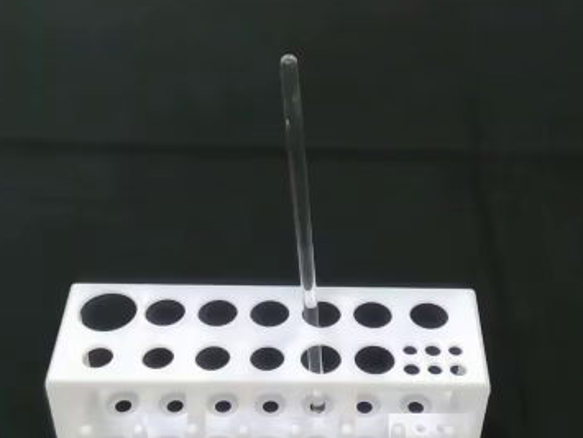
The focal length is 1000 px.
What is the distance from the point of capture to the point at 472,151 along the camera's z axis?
805mm

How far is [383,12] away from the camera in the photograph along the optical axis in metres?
0.968

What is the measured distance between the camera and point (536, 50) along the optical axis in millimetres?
919

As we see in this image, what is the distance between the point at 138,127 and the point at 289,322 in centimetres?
32.9

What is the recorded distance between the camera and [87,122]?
0.830 metres

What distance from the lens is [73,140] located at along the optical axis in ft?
2.662

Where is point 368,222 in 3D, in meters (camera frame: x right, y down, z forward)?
(0.057, 0.002, 0.741)

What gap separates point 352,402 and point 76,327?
15.3 cm

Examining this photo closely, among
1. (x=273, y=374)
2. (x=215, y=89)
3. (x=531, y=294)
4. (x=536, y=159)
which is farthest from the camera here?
(x=215, y=89)

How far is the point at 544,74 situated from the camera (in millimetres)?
889

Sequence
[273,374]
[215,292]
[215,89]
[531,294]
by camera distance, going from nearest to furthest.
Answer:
[273,374], [215,292], [531,294], [215,89]

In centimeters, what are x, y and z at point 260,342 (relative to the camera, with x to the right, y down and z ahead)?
(-1.7, 6.6, 54.0)

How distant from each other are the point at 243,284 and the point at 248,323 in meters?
0.145

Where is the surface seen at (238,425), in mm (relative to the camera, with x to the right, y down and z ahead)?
(-28, 110, 540)

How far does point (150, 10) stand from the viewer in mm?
961

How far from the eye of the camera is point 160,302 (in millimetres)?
565

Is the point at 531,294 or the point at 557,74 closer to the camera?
the point at 531,294

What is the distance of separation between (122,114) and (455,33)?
0.323 metres

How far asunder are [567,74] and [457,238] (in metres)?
0.252

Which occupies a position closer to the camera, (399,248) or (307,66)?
(399,248)

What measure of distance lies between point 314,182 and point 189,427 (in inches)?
11.01

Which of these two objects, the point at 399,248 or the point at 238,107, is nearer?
the point at 399,248

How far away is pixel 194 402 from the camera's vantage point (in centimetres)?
53.0
